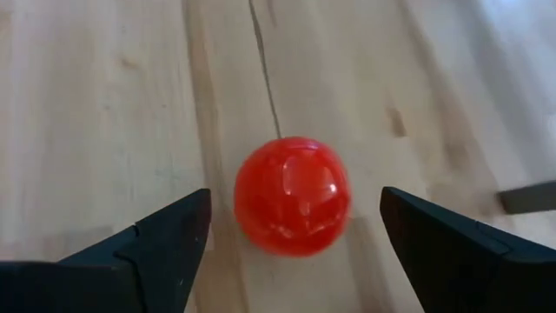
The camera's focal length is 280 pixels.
the red fruit depth from viewpoint (centimetres): 11
